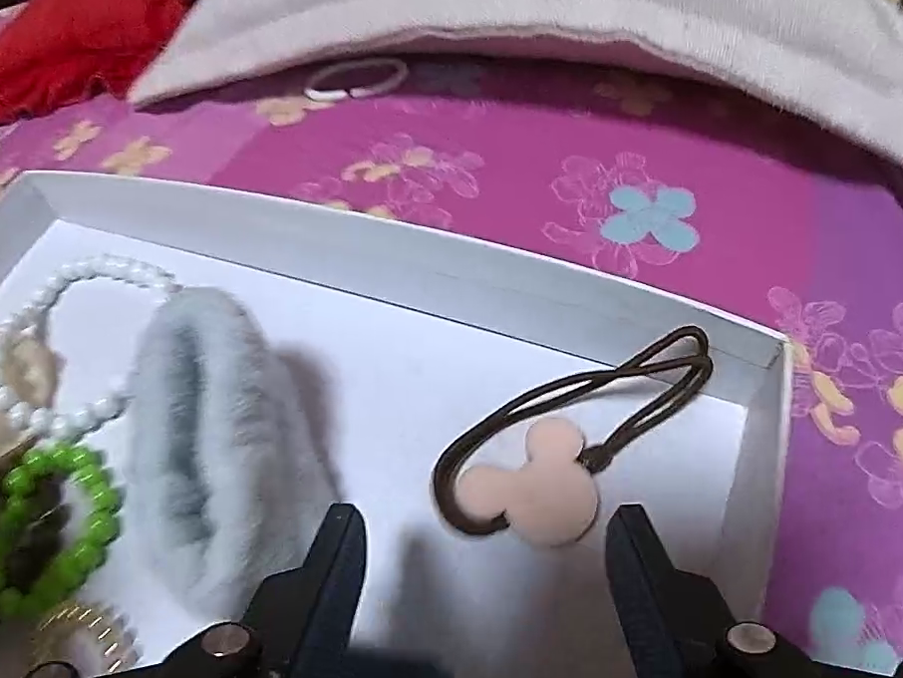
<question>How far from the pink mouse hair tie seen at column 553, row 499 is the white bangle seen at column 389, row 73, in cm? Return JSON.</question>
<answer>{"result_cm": 23.7}</answer>
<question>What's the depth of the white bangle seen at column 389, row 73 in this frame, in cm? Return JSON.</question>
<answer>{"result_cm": 28.8}</answer>
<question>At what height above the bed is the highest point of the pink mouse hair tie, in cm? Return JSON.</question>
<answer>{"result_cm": 2.0}</answer>
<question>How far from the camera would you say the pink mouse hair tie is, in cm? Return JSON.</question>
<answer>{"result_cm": 15.2}</answer>
